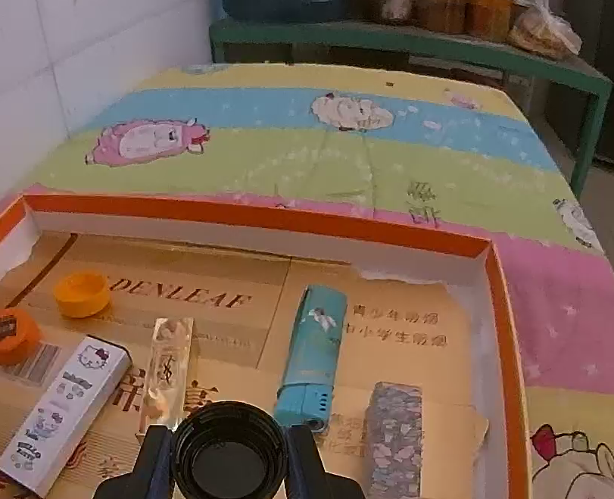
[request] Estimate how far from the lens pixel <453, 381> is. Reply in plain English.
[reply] Pixel <453, 381> is at a depth of 0.206 m.
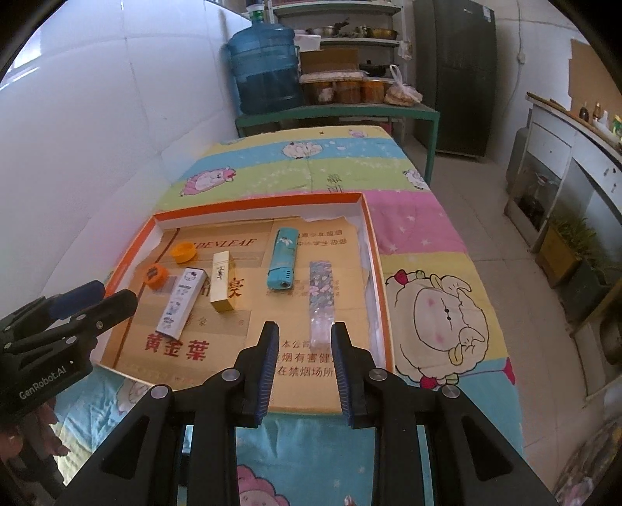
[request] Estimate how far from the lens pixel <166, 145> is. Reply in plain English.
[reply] Pixel <166, 145> is at a depth of 0.428 m.
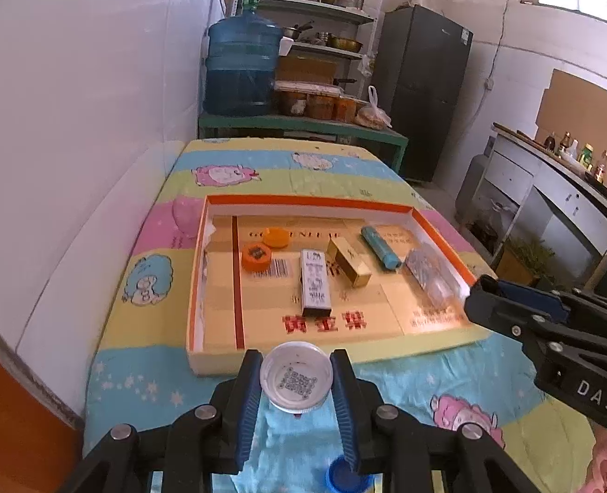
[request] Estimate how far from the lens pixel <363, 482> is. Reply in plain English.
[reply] Pixel <363, 482> is at a depth of 0.129 m.
